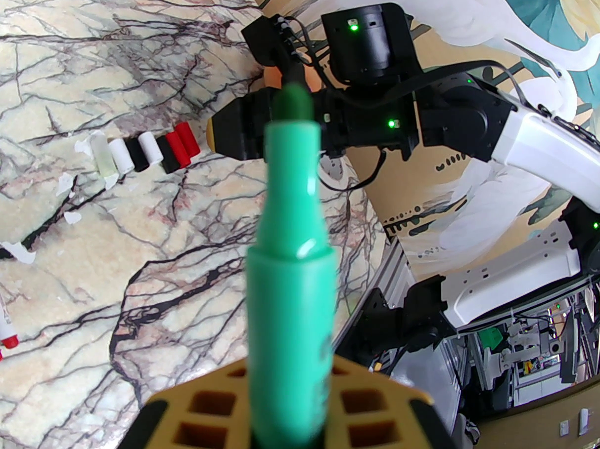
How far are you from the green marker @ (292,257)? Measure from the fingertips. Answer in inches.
That's about 2.4 in.

